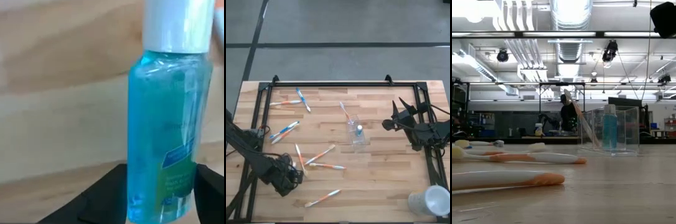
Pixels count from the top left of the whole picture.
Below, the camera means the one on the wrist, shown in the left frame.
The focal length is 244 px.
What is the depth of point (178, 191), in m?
0.097
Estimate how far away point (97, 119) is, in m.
0.126
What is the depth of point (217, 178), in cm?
9.0
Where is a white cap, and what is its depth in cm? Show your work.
Location: (178, 23)
Edge pixels: (144, 23), (212, 23)
Size in the image = 212 − 144 = 68 px
True size ≈ 2.3 cm
Depth = focal length × true size ÷ size in the image = 244 × 2.3 ÷ 68 = 8.3 cm
